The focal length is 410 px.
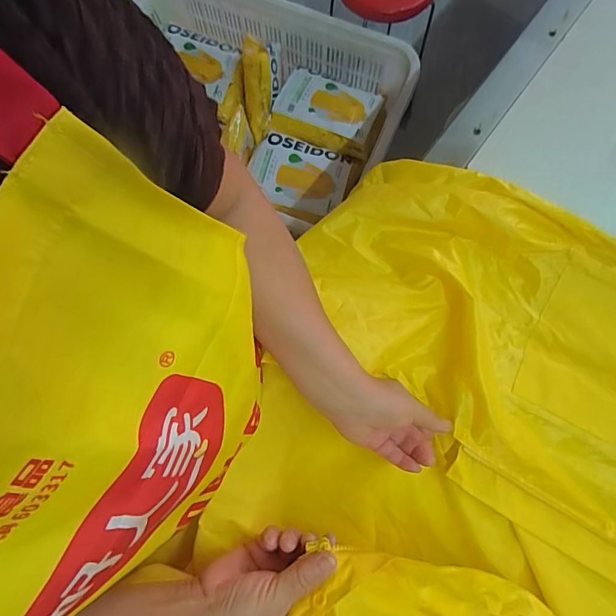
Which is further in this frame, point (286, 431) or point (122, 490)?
point (286, 431)

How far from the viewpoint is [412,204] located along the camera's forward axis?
1.512ft

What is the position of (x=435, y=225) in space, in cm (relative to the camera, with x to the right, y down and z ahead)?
(14.9, -9.8, 47.1)

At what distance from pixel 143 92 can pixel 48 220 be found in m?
0.083

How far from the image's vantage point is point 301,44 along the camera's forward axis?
110.9cm

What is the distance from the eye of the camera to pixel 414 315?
0.444 meters

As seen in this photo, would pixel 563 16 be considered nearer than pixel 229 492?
No

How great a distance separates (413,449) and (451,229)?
0.248 m

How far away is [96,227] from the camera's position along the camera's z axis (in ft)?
0.559

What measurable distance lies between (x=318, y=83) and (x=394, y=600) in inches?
46.20

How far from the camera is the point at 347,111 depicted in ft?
3.623

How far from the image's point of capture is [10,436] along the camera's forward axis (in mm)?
156

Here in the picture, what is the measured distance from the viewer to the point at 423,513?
1.433 ft

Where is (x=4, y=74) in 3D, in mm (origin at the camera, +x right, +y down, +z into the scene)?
(-98, -76, 131)

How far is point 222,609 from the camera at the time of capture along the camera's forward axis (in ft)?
1.023

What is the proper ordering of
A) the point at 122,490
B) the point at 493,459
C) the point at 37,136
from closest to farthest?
the point at 37,136, the point at 122,490, the point at 493,459

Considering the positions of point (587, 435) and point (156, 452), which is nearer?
point (156, 452)

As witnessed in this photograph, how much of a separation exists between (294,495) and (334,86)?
1.072 metres

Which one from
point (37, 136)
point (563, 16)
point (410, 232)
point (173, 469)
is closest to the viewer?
point (37, 136)

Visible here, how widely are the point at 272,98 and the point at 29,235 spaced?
113.5 cm

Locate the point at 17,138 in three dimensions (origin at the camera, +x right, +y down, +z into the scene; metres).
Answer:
(-0.099, -0.059, 0.140)

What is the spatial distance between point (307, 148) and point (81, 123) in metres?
1.022

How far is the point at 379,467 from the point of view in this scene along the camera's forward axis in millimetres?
448
